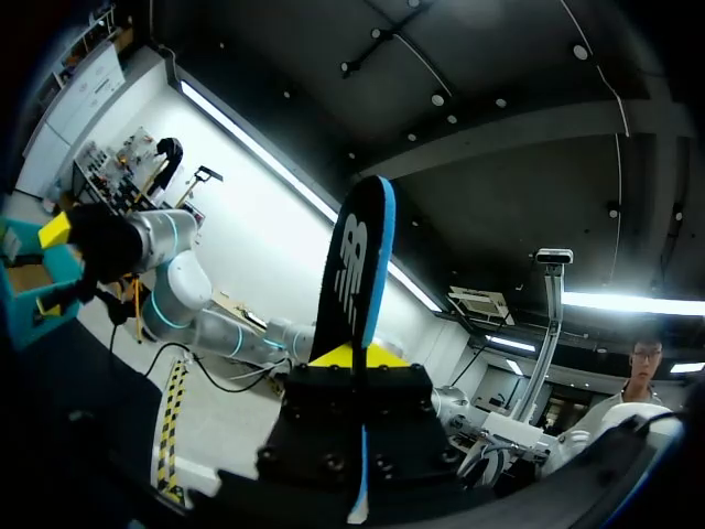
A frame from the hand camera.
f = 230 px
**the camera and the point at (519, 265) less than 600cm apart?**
yes

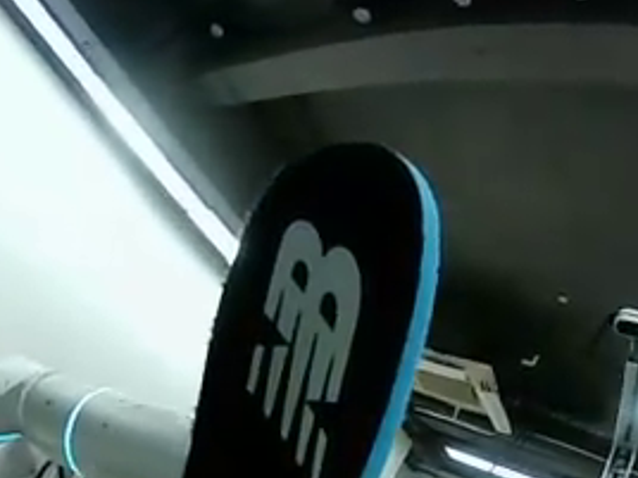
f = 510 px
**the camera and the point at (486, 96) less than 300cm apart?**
yes

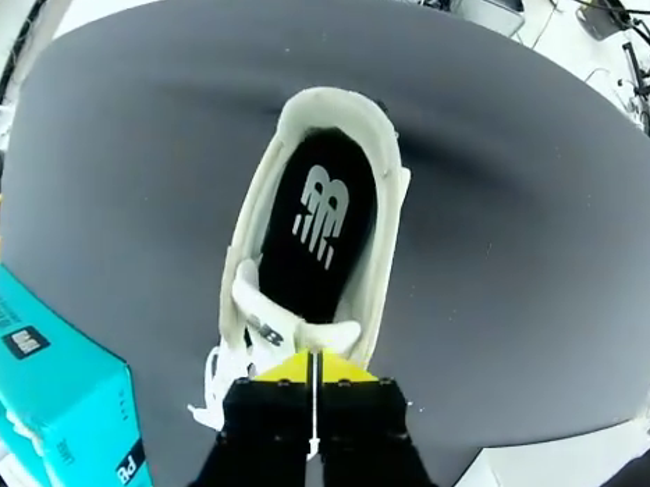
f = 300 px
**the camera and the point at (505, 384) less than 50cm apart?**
yes

